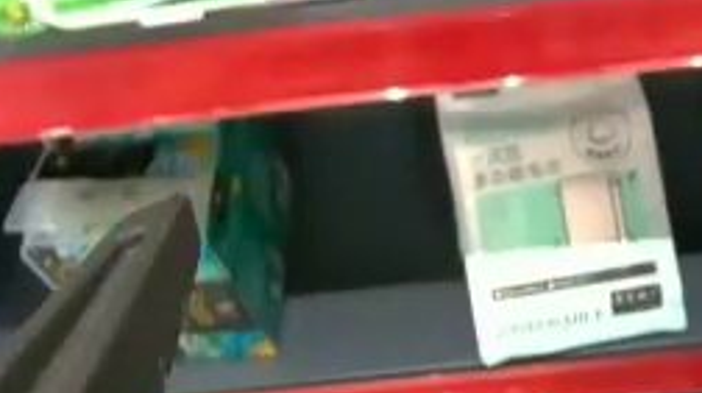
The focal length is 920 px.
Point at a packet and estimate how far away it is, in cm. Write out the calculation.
Pixel: (564, 232)
Opposite edges: (457, 232), (660, 195)
Apparent span = √((660 - 457)² + (232 - 195)²) = 206 px
Actual span ≈ 17.3 cm
Depth = focal length · actual span / apparent span = 920 · 17.3 / 206 = 77.3 cm
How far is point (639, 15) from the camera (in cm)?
43.2
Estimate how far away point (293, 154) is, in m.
0.90
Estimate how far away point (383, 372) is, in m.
0.80
